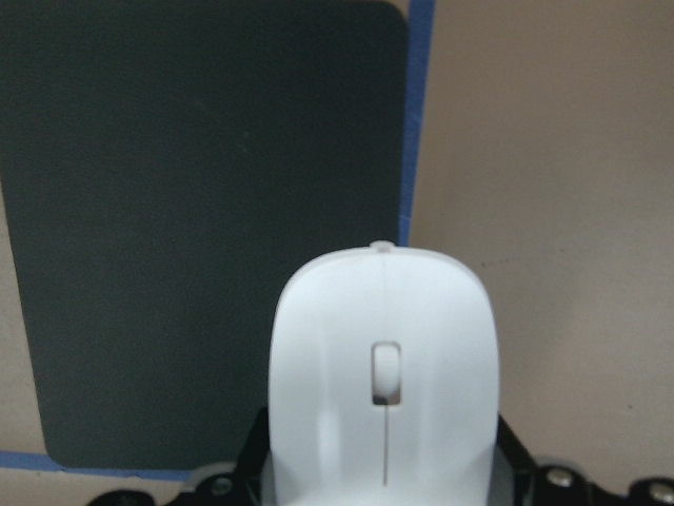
Q: Need depth of the surface at <586, 65> from the camera. Measure in cm. Answer in a sentence.
A: The surface at <586, 65> sits about 19.4 centimetres away.
Q: Distance of the surface at <176, 241> from the lens? Measure in cm. Answer in a sentence.
A: Its depth is about 21.0 centimetres.
Q: Based on this photo, what's the distance between the surface at <83, 358> and the surface at <260, 286>? Measure in cm. Tell me briefly.
A: Estimated: 9.0 centimetres.
Q: Work out how far the surface at <83, 358> is from the camera's viewpoint. Measure in cm. Tell me briefly.
A: Somewhere near 22.4 centimetres.
Q: please estimate depth for the surface at <527, 390>
Measure in cm. Answer in a sentence.
A: It's about 23.3 centimetres away.
Q: If you stretched a string from the surface at <586, 65> straight to the surface at <176, 241>, how long would it be? Measure in cm. Answer in a sentence.
A: That's roughly 18.2 centimetres.
